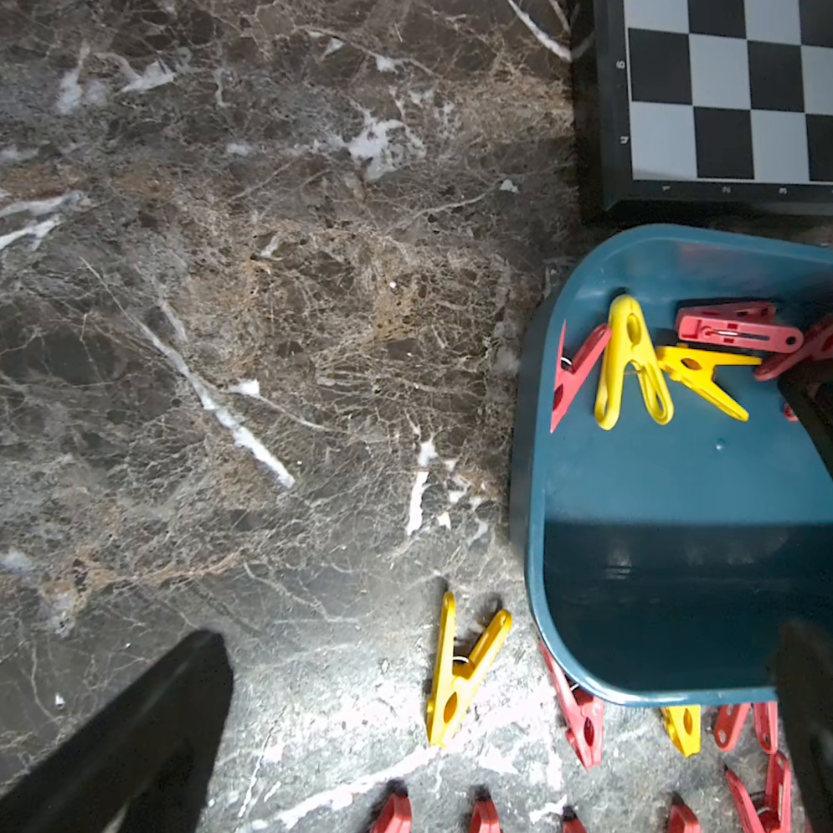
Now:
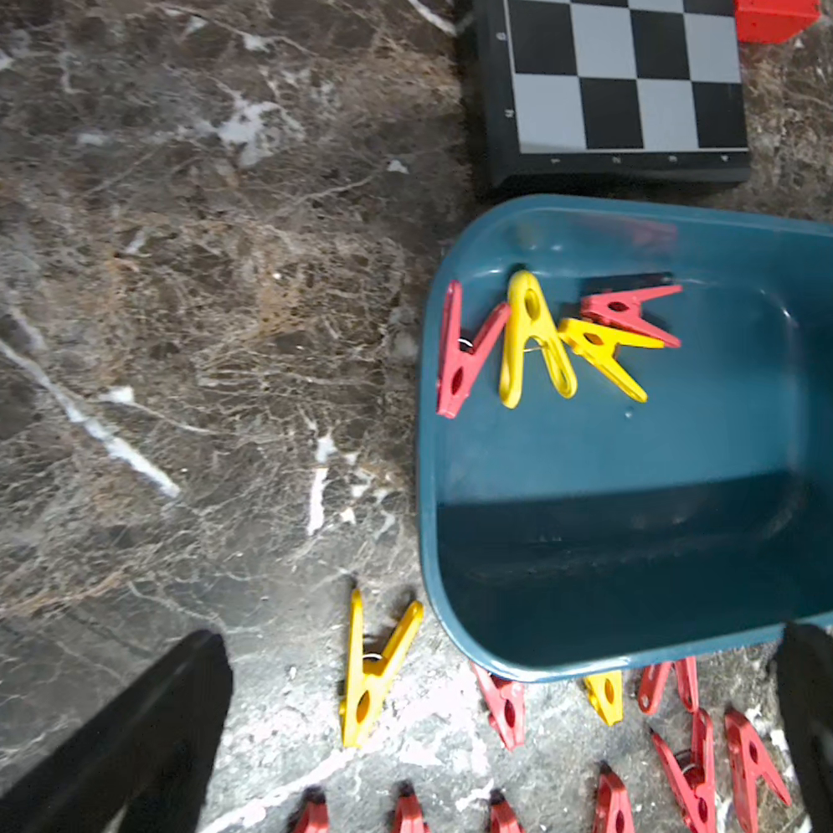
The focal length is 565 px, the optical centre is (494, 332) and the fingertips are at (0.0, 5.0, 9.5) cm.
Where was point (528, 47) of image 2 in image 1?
[645, 75]
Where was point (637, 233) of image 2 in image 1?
[745, 266]
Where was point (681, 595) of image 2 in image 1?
[766, 638]
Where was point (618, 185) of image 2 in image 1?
[726, 215]
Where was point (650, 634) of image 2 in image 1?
[735, 672]
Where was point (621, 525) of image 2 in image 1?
[708, 557]
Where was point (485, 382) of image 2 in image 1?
[582, 401]
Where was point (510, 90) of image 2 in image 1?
[626, 117]
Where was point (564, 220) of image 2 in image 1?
[674, 249]
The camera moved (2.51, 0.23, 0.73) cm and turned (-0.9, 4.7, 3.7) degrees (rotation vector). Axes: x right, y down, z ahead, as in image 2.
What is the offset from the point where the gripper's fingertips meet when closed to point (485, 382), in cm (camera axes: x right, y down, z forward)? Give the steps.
Match in image 1: (582, 401)
Lens distortion: small
Corrected for the turn = (582, 401) rotated by (0.9, -4.7, -3.7) degrees = (539, 387)
Disparity in x = 539 - 485 = 54 px
Pixels from centre = 539 - 494 = 45 px
Depth = (focal length · move right - pixels from centre · move ahead) / disparity = (565 · 2.51 - 45 · 0.73) / 54 = (1418.15 - 32.85) / 54 = 1385.3 / 54 = 25.7 cm
Right of the camera ≈ -0.4 cm
Down from the camera ≈ 2.1 cm
Offset = (right, down, depth) - fingertips = (-0.4, 2.1, 25.7) - (0.0, 5.0, 9.5) = (-0.4, -2.9, 16.2) cm
Would the fingertips close on that exact spot? no
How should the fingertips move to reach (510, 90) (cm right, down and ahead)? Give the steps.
Match in image 1: (626, 117)
Lens distortion: small
Corrected for the turn = (626, 117) rotated by (0.9, -4.7, -3.7) degrees = (564, 103)
Disparity in x = 564 - 510 = 54 px
Pixels from centre = 564 - 494 = 70 px
Depth = (focal length · move right - pixels from centre · move ahead) / disparity = (565 · 2.51 - 70 · 0.73) / 54 = (1418.15 - 51.1) / 54 = 1367.05 / 54 = 25.3 cm
Right of the camera ≈ 0.7 cm
Down from the camera ≈ -10.2 cm
Offset = (right, down, depth) - fingertips = (0.7, -10.2, 25.3) - (0.0, 5.0, 9.5) = (0.7, -15.2, 15.8) cm
Would the fingertips close on that exact spot? no
